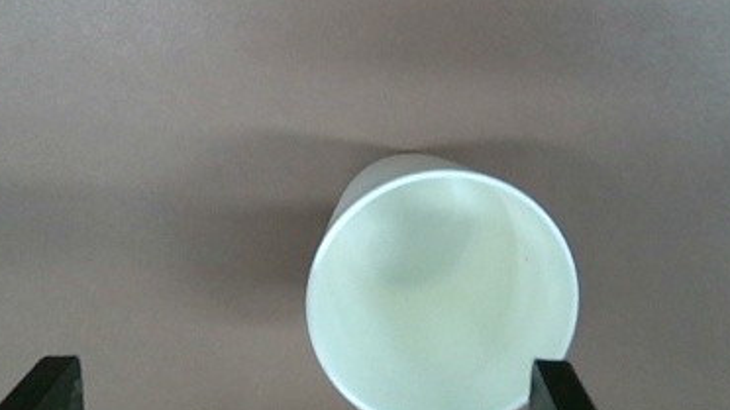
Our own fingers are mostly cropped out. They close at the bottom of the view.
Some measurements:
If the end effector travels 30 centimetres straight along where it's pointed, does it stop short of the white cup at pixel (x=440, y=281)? no
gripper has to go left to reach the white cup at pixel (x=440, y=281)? no
